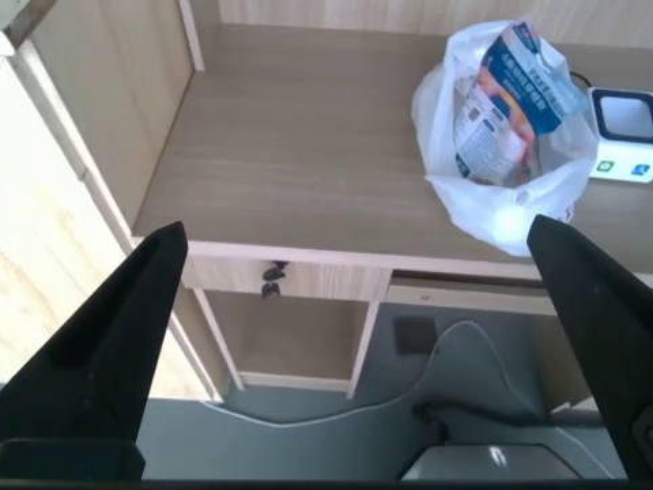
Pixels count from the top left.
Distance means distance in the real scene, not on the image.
distance from the point at (483, 94) to the point at (512, 210) is roughly 16.7 cm
The distance from the camera to the point at (248, 434) is 102.7 cm.
The point at (544, 323) lies at roughly 114.5 cm from the camera.
Relative to the camera, the point at (483, 94) sits at a depth of 52.8 cm.
